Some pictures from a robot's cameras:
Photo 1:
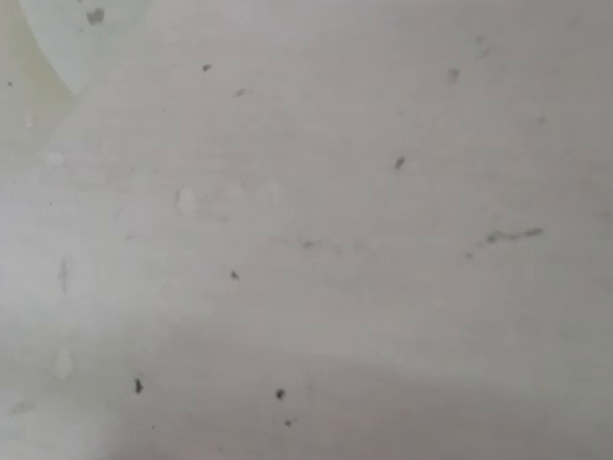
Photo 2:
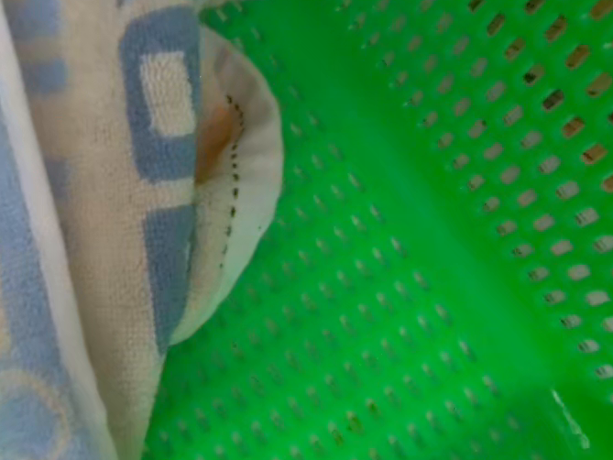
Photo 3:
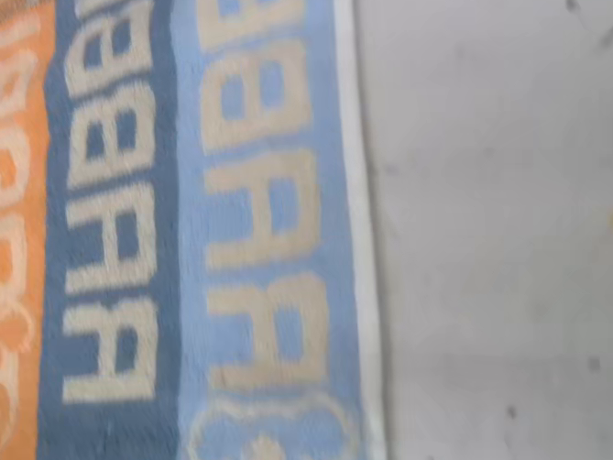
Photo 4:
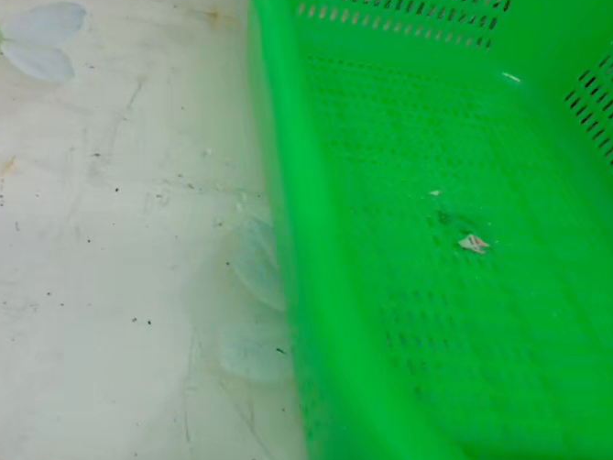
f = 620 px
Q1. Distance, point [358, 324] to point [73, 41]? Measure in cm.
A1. around 27.6cm

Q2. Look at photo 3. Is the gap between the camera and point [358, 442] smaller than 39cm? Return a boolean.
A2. true

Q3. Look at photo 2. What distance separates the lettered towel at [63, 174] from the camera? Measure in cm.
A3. around 13.8cm

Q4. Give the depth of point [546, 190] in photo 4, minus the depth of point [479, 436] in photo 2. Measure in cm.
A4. 18.3cm

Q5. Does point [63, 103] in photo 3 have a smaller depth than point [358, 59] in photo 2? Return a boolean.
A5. false

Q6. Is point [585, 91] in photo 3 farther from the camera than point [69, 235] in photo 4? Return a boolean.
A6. false

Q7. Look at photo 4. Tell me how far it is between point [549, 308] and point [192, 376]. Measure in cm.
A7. around 17.4cm

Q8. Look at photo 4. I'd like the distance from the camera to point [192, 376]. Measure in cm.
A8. around 22.6cm

